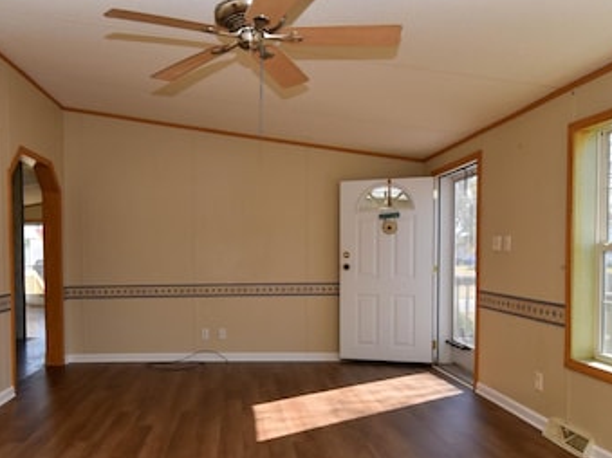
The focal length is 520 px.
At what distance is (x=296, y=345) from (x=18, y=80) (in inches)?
149

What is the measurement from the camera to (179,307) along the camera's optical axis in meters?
5.62

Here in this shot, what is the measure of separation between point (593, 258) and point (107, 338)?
14.7ft

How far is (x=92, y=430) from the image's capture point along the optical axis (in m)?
3.24

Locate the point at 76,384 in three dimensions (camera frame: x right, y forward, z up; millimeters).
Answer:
(-2099, 4416, -1425)

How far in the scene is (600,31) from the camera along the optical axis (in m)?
2.91

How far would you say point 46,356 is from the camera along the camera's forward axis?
5.28m

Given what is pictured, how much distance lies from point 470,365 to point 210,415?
9.26 feet

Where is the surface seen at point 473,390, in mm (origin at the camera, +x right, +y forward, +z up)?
(1401, 4615, -1396)

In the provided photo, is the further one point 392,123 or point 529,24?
point 392,123

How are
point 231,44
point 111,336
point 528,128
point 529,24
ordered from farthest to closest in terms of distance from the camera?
point 111,336, point 528,128, point 529,24, point 231,44

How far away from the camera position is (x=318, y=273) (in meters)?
5.91

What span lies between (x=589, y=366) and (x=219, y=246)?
3632 mm

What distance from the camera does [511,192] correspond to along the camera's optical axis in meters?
4.28

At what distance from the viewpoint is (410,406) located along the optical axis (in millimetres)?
4095

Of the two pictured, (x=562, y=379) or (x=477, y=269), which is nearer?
(x=562, y=379)

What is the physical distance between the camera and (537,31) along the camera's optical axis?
295 cm

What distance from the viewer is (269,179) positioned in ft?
19.2

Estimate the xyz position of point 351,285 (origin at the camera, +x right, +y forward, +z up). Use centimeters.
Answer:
(45, 573, -63)

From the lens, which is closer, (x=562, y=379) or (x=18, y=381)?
(x=562, y=379)

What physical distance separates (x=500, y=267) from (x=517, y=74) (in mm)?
1543

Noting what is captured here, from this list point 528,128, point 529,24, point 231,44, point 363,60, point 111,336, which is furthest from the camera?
point 111,336

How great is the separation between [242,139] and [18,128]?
2.36m
